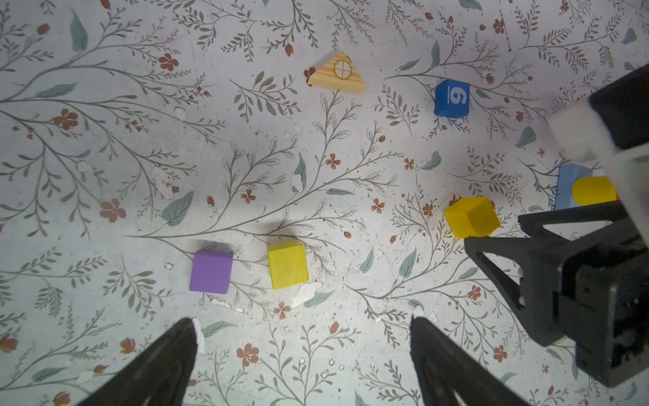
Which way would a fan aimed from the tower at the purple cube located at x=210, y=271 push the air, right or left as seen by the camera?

left

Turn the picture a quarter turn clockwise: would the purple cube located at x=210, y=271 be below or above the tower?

above

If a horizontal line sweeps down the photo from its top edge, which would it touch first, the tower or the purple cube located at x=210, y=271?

the tower

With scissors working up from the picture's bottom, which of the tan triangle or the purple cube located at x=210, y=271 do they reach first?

the purple cube

